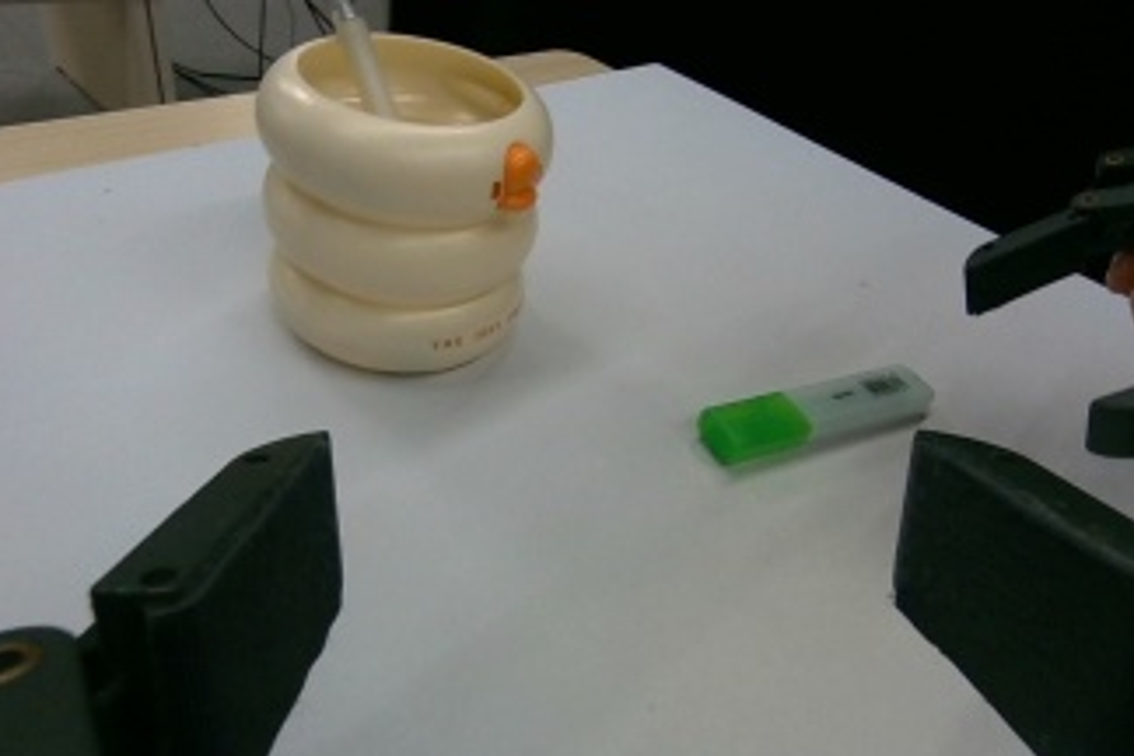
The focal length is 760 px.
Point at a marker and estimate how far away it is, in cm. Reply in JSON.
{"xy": [813, 411], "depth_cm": 30.8}
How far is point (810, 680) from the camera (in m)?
0.234
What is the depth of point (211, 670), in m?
0.066
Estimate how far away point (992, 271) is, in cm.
25.9
